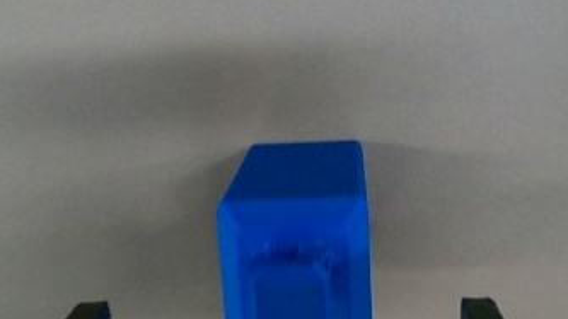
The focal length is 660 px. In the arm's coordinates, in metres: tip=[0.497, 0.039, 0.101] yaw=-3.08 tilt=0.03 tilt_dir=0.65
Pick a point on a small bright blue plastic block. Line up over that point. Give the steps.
Small bright blue plastic block: pixel (294, 220)
Where the gripper would land: (304, 238)
Error right in the picture ≈ -0.003 m
Error up in the picture ≈ 0.005 m
Picture right, in the arm's axes = (cos(yaw), sin(yaw)) = (cos(-3.08), sin(-3.08)) = (-0.998, -0.062)
Picture up, in the arm's axes = (-sin(yaw), cos(yaw)) = (0.062, -0.998)
Move = error right * picture right + error up * picture up = -0.003 * (-0.998, -0.062) + 0.005 * (0.062, -0.998) = (0.003, -0.005) m
Target = tip + move = (0.497, 0.039) + (0.003, -0.005) = (0.500, 0.034) m
Distance to move = sqrt(0.003^2 + (-0.005)^2) = 0.006 m
Lined up before the move (within 0.02 m)? 0.006 < 0.02, so yes
